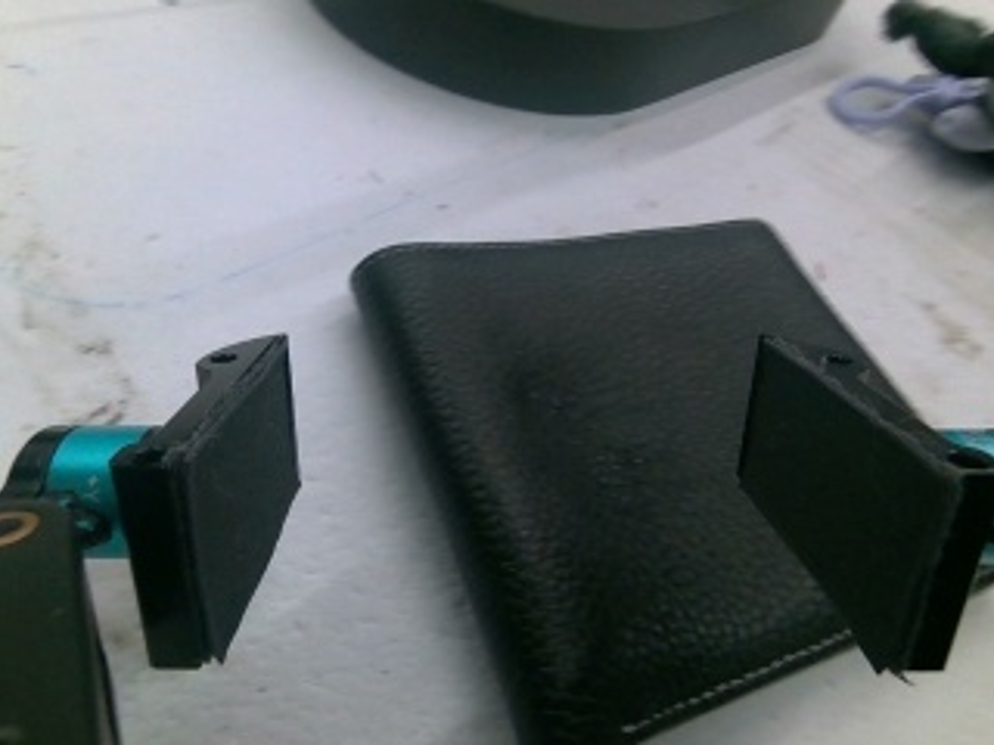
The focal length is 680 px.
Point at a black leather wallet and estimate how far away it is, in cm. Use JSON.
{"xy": [566, 346], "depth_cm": 13.4}
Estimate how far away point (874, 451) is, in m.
0.071
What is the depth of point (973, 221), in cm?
24.5
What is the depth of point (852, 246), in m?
0.213
